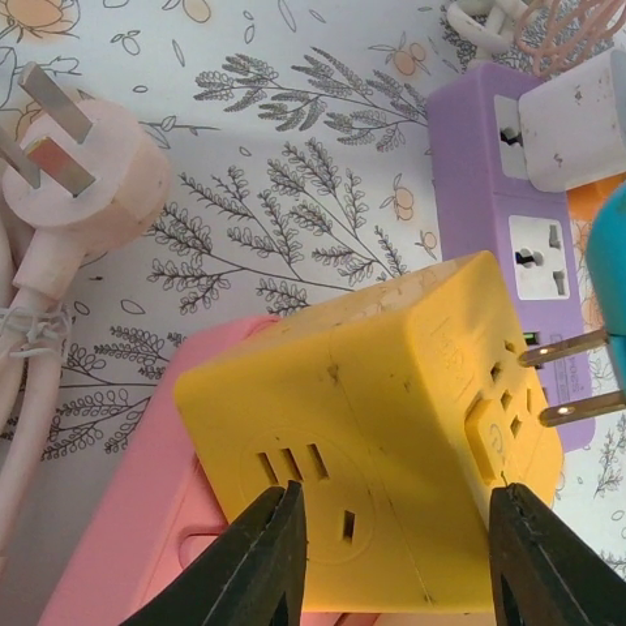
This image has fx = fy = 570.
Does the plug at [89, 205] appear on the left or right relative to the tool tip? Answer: Left.
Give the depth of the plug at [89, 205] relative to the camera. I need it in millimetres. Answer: ~130 mm.
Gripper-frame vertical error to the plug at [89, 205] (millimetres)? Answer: Up 39 mm.
